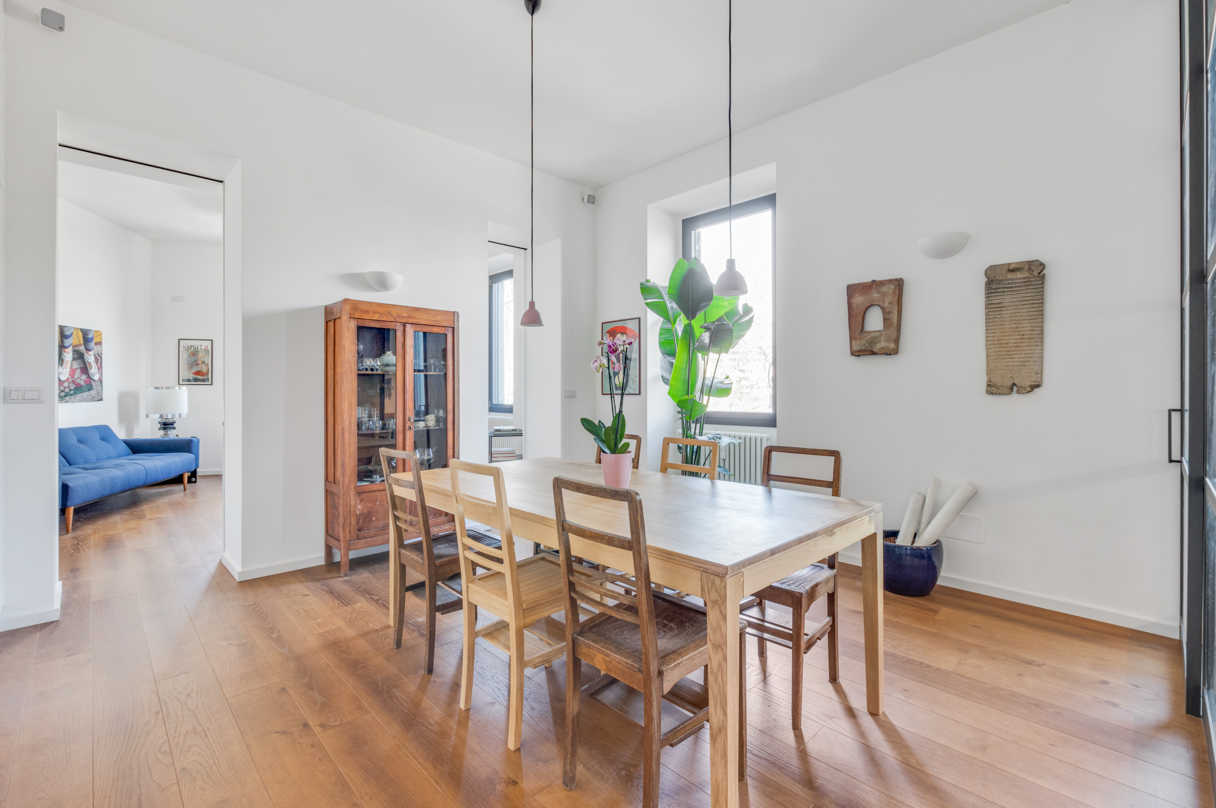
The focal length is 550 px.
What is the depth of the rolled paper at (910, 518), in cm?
315.8
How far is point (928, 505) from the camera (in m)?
3.182
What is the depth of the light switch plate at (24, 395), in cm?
269.3
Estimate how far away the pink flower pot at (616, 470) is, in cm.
227.7
